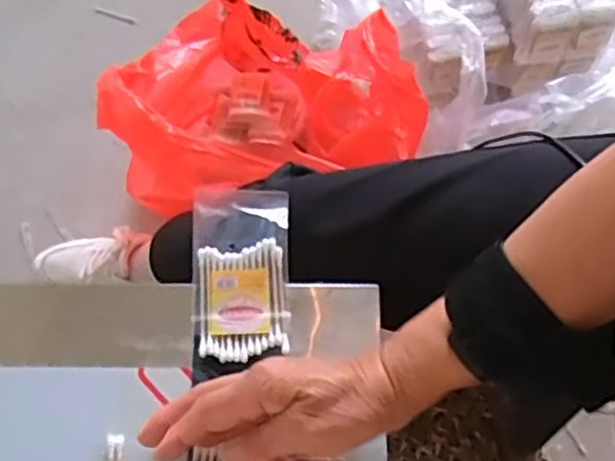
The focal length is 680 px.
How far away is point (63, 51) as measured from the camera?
1.06 metres

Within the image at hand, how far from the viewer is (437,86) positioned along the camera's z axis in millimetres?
924

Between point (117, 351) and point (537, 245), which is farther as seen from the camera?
point (117, 351)

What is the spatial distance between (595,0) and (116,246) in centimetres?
64.8

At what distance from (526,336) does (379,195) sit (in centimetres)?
16.8

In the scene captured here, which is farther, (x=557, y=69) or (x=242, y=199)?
(x=557, y=69)

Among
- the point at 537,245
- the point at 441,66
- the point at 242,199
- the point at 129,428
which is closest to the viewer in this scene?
the point at 537,245

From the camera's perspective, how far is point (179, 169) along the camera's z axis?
2.496 ft

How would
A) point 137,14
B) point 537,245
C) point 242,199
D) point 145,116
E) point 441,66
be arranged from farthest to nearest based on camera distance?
point 137,14
point 441,66
point 145,116
point 242,199
point 537,245

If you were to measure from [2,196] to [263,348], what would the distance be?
2.221 ft

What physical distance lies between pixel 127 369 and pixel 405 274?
19.8cm

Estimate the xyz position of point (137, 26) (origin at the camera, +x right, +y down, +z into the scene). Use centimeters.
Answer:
(-27.3, -32.7, 107.5)

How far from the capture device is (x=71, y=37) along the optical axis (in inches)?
42.08

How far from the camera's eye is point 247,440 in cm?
37.9

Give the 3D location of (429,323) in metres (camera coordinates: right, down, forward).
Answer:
(0.065, 0.050, 0.369)

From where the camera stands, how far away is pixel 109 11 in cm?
108.8

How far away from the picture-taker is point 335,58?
86.6 cm

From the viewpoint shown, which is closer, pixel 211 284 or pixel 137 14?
pixel 211 284

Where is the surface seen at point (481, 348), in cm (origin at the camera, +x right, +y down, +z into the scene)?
(8.9, 6.0, 35.1)

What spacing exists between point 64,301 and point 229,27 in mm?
582

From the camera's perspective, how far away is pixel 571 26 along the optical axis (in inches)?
32.20

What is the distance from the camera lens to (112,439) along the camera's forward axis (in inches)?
17.06

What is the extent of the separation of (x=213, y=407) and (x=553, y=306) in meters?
0.19
